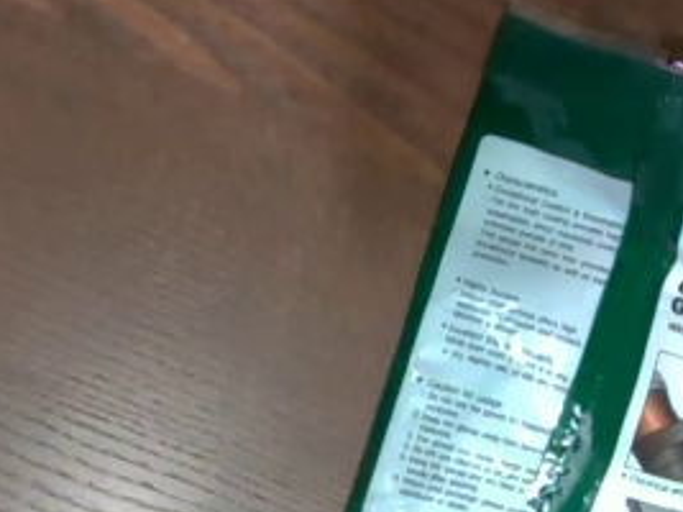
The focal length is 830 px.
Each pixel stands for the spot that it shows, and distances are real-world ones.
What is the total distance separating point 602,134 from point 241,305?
12.7cm

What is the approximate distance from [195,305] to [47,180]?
60 mm

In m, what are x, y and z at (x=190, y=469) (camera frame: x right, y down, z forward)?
(-0.048, 0.069, 0.269)

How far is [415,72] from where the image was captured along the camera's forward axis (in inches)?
10.57

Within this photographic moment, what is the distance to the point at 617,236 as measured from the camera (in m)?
0.26

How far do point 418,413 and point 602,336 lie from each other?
6.3cm

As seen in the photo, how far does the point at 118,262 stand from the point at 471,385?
0.12m

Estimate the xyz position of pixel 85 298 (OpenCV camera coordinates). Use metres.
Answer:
(-0.080, 0.013, 0.267)

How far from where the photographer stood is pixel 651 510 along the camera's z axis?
255 mm

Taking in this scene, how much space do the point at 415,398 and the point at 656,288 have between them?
0.08 metres

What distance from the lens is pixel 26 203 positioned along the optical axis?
0.873 feet

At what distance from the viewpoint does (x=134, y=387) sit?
26.8 cm

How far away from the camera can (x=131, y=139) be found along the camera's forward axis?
26.7 centimetres

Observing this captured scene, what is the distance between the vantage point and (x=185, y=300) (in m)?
0.27

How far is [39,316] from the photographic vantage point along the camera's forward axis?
0.875 ft

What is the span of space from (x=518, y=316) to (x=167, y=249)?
11.2cm

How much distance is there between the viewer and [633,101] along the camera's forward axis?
10.30 inches

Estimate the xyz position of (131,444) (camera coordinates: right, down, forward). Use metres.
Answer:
(-0.066, 0.060, 0.268)
